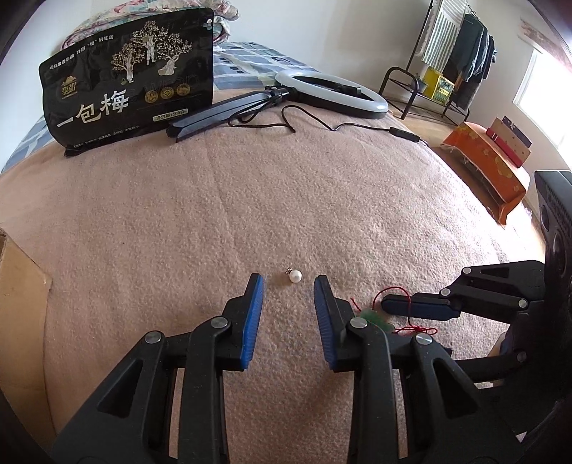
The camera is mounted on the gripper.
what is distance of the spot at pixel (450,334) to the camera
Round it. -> Approximately 13 centimetres.
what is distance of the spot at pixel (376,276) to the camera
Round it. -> Approximately 16 centimetres.
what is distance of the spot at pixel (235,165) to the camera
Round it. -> Approximately 21 centimetres.
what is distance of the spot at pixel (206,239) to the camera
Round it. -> Approximately 15 centimetres.
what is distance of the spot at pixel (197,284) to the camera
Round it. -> Approximately 13 centimetres.
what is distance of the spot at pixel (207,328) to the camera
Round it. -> Approximately 7 centimetres.
